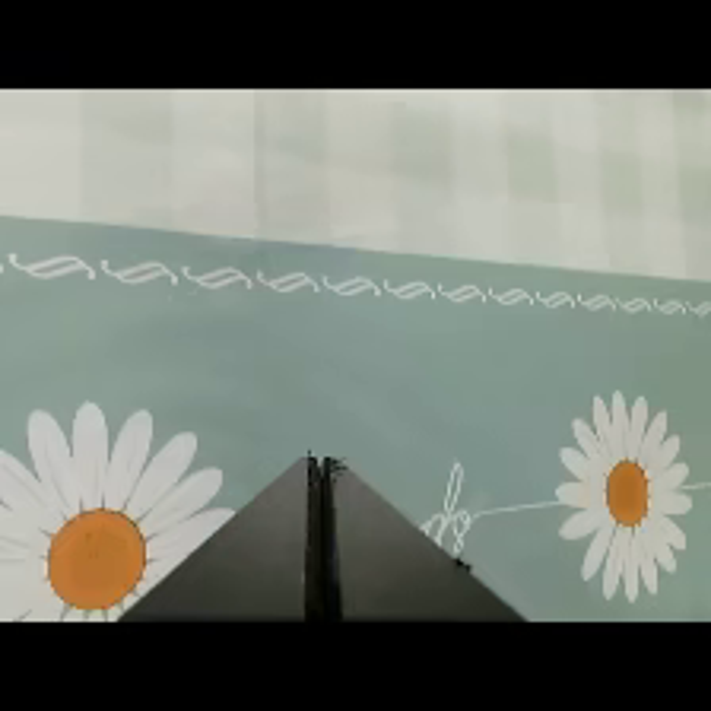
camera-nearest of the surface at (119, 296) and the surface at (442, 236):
The surface at (119, 296).
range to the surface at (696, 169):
52.1 cm.
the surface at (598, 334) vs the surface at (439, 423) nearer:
The surface at (439, 423).
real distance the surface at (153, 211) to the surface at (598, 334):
27.6 cm.
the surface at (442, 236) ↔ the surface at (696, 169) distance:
23.4 cm.
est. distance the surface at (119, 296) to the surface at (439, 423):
17.2 cm.
